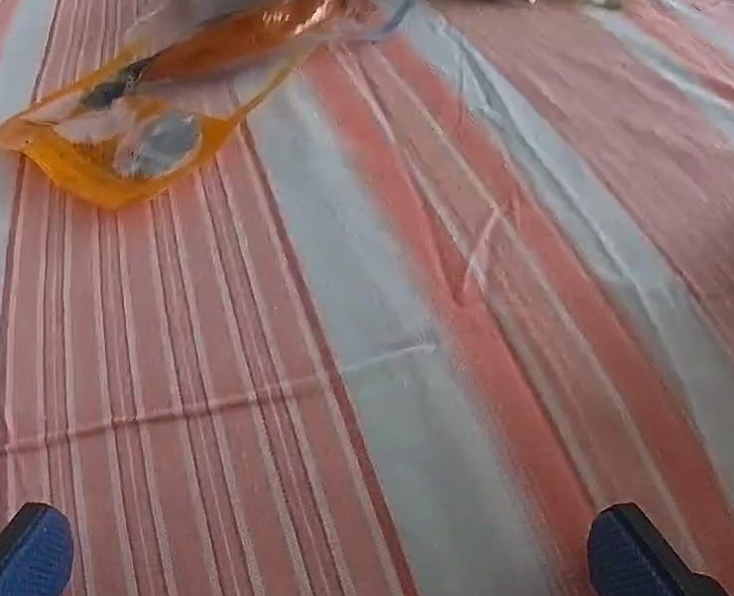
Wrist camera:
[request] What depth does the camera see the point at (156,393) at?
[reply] roughly 13.4 cm
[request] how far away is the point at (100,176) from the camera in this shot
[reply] roughly 17.9 cm
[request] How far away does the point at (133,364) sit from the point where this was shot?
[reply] roughly 13.9 cm
